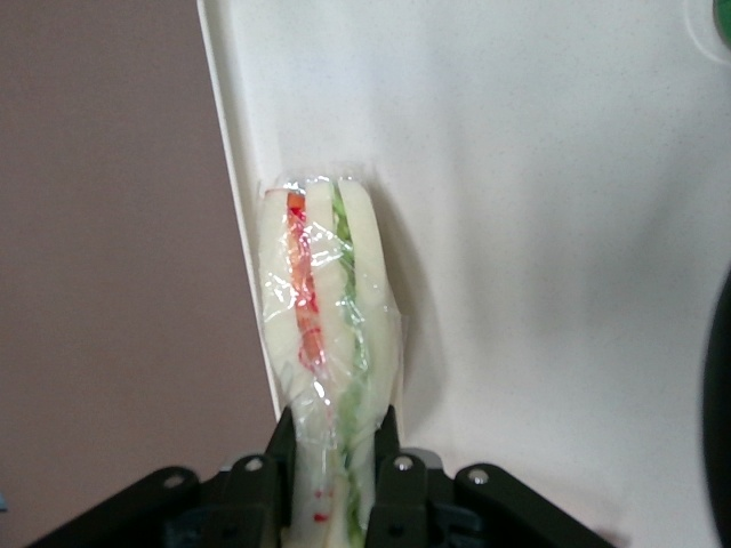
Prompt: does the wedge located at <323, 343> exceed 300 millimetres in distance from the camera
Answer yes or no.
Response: no

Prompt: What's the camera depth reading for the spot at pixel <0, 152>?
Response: 244 millimetres

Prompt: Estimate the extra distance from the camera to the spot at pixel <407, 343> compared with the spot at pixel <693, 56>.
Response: 58 millimetres

